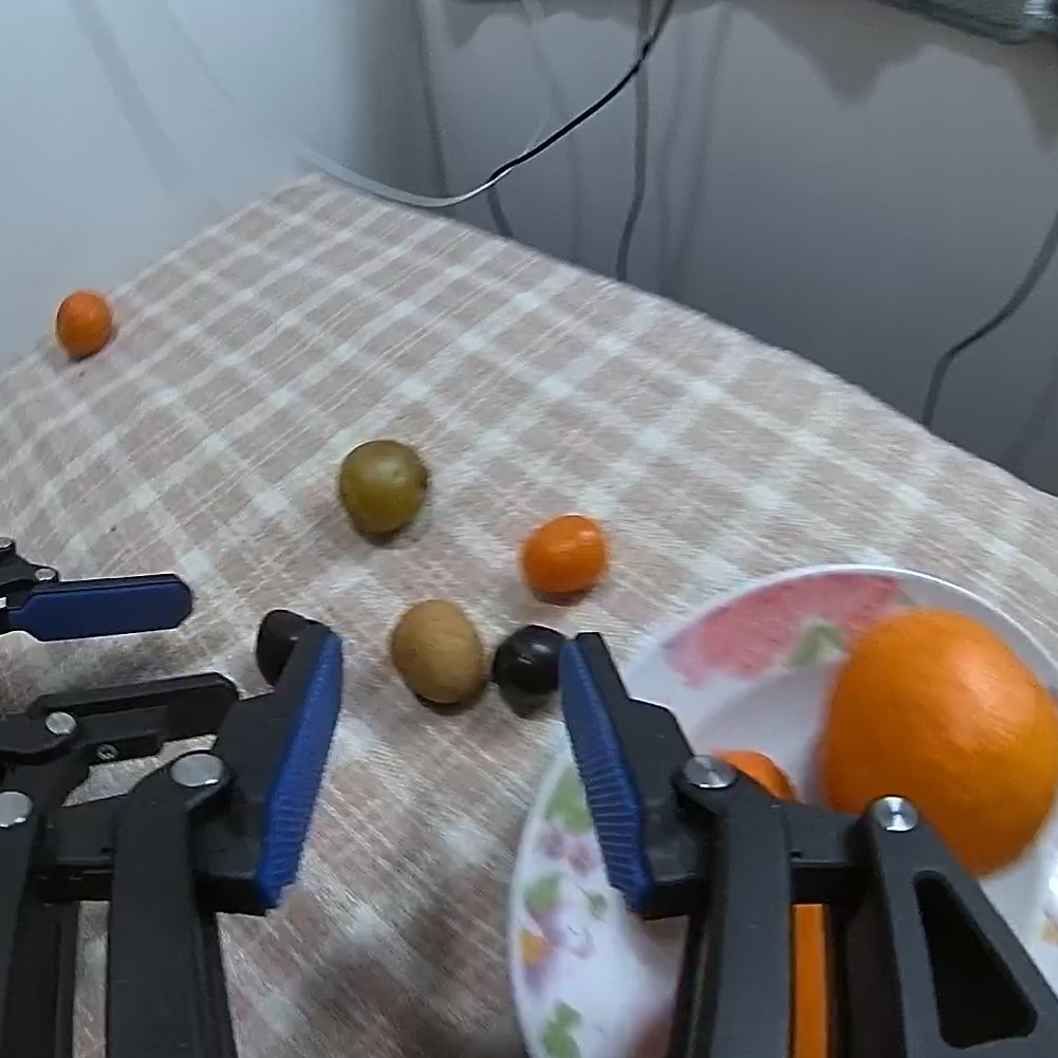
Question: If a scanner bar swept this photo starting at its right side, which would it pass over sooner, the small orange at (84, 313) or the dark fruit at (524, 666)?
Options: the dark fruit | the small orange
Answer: the dark fruit

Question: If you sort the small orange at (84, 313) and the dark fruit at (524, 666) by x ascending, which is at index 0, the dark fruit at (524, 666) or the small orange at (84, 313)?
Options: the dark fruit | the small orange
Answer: the small orange

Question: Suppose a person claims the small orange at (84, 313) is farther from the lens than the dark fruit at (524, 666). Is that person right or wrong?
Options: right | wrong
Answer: right

